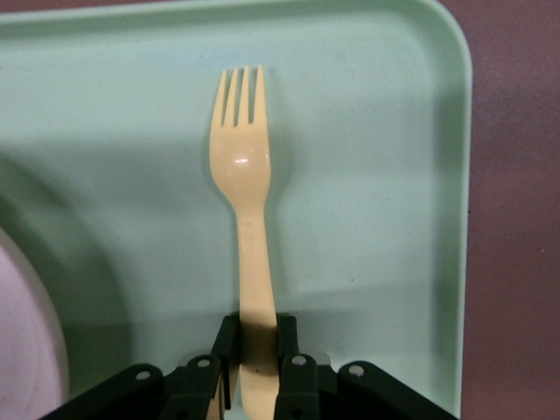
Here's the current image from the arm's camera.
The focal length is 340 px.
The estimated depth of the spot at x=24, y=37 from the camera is 13.0cm.
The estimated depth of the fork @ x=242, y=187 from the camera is 13.4cm.
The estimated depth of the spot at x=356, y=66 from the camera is 13.3cm.
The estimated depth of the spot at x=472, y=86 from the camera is 13.9cm.
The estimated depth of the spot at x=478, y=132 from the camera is 14.3cm.
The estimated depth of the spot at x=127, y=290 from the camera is 15.1cm.
